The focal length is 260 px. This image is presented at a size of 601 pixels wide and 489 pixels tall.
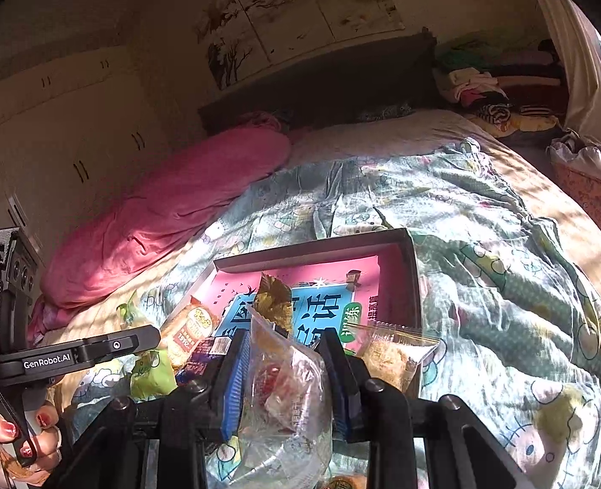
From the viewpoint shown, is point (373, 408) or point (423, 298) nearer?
point (373, 408)

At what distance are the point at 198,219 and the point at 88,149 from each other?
2173 mm

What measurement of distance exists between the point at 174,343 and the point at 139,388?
0.267 ft

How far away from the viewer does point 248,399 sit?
9.0cm

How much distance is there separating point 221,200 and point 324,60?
163.2cm

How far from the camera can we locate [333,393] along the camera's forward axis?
0.277ft

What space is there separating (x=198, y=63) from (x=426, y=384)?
294.6 cm

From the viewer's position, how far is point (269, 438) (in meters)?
0.075

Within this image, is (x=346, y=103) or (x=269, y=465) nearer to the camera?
(x=269, y=465)

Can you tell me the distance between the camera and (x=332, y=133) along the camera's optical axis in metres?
1.445

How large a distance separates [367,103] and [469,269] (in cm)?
186.3

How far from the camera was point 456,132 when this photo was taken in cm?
75.0

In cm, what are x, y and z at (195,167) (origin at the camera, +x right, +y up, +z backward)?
(-35.8, 27.4, -83.0)

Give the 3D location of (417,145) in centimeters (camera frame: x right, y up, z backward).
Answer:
(37.1, 31.9, -73.2)

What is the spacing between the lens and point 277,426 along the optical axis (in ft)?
0.256

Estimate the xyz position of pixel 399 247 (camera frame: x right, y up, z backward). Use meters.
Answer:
(0.118, -0.001, -0.297)

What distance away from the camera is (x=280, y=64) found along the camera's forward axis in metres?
1.865

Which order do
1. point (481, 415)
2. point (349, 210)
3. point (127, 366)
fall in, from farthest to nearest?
point (349, 210) > point (127, 366) > point (481, 415)

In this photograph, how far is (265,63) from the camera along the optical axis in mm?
1927

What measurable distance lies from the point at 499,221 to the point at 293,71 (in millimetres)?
2098

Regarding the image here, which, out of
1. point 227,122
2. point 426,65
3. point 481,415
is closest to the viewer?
point 481,415

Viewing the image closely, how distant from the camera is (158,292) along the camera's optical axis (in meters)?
0.424

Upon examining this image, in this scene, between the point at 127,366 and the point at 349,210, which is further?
the point at 349,210
